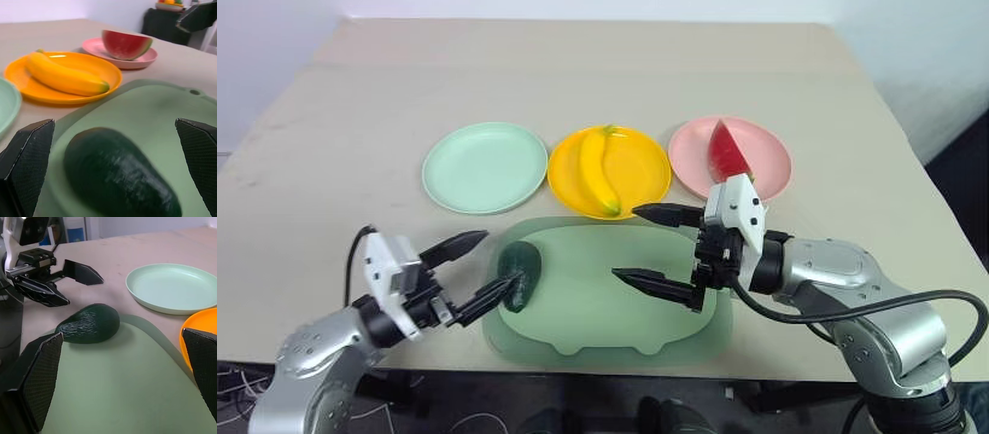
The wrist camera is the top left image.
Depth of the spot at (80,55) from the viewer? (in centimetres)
36
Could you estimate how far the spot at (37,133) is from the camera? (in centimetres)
8
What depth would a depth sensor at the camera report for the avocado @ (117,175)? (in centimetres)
11
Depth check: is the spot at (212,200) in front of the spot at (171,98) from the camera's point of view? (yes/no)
Yes.
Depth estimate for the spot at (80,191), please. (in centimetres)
11
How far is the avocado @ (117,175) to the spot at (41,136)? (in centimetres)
5
